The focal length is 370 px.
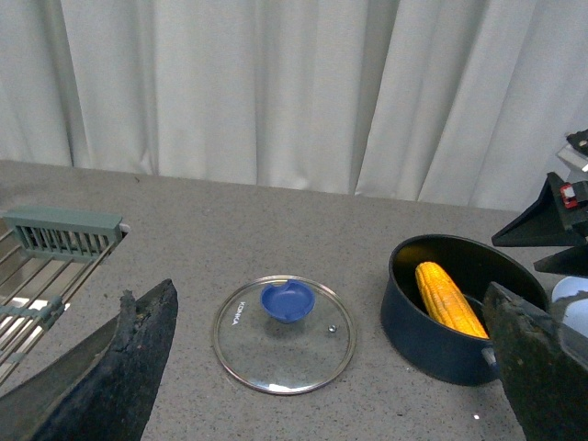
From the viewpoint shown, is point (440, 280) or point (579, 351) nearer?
point (579, 351)

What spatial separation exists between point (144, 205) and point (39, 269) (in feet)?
0.637

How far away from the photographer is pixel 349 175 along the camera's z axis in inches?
28.11

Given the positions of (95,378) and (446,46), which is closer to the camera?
(95,378)

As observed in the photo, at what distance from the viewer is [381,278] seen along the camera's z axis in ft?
1.752

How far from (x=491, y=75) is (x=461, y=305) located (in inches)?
15.42

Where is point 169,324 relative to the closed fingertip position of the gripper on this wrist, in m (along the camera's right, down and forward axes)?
(-0.041, 0.006, -0.010)

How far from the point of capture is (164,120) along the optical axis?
691 millimetres

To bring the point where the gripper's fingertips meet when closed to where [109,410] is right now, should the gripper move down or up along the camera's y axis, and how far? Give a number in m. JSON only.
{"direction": "down", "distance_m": 0.017}

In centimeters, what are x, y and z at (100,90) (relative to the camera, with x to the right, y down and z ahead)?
(-35.1, -24.8, 66.2)

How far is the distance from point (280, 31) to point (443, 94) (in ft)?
0.963

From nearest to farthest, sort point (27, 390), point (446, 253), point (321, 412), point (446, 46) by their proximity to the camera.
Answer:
point (27, 390) < point (321, 412) < point (446, 253) < point (446, 46)

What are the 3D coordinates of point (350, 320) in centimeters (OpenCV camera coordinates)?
(7.1, 11.6, 45.6)

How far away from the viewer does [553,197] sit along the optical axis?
1.020ft

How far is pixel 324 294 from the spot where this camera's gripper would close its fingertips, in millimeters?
398

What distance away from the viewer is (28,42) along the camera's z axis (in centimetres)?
63.3

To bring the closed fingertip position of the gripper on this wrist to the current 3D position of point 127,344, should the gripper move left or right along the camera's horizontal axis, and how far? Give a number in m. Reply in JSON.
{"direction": "left", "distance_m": 0.043}

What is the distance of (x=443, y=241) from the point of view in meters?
0.479

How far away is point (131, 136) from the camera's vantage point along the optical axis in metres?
0.718

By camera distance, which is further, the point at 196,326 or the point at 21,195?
the point at 21,195

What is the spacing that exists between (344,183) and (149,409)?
664 mm

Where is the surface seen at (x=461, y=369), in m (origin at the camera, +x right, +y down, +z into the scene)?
(0.174, 0.148, 0.376)

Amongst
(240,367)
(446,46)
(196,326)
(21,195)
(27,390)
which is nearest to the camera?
(27,390)

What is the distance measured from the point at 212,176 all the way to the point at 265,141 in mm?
135

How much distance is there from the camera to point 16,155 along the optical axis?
30.28 inches

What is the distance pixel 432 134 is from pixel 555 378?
0.655 m

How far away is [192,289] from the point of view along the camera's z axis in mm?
492
